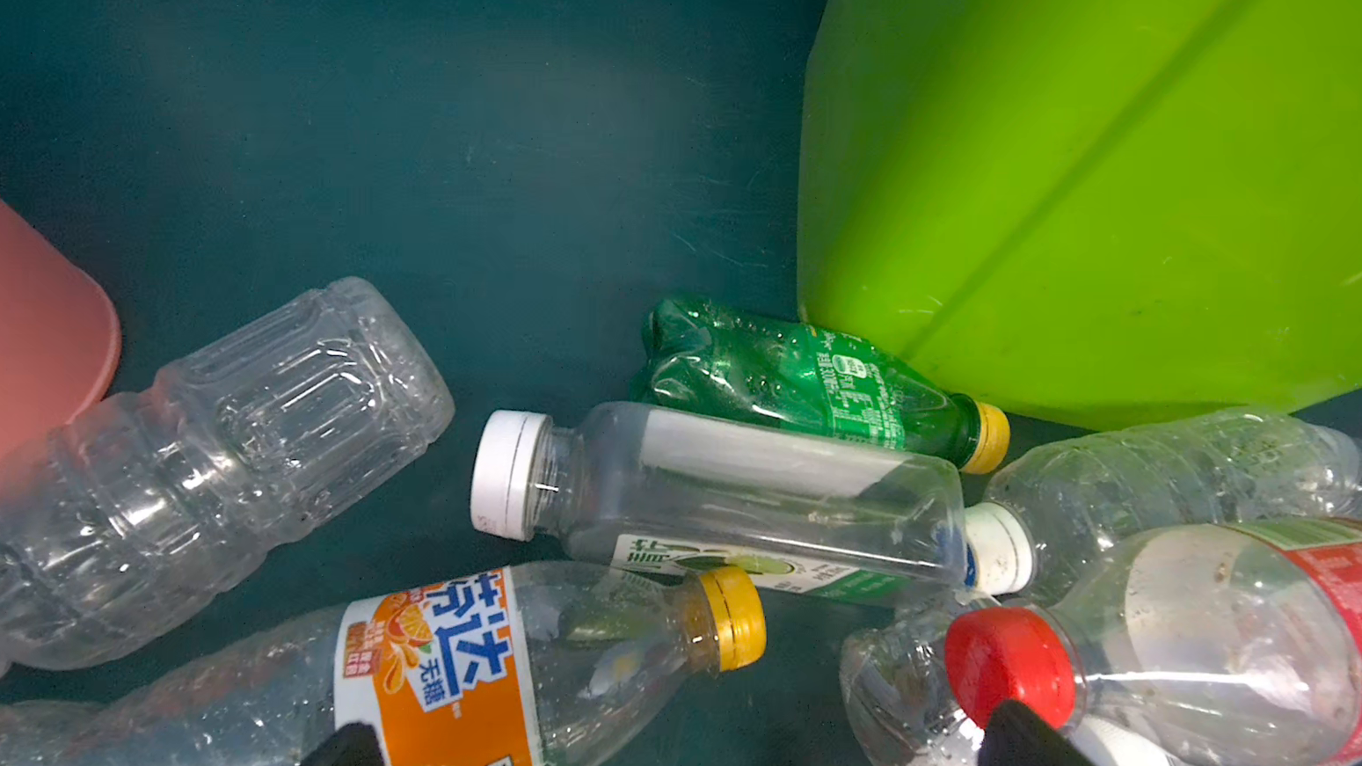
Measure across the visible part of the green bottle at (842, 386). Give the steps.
Real span ≈ 15.4 cm
Opposite edges: (645, 343), (1007, 422)
Apparent span = √((1007 − 645)² + (422 − 343)²) = 371 px
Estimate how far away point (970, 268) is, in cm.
20.5
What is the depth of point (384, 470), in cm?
19.7
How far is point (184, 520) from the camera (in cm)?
16.1
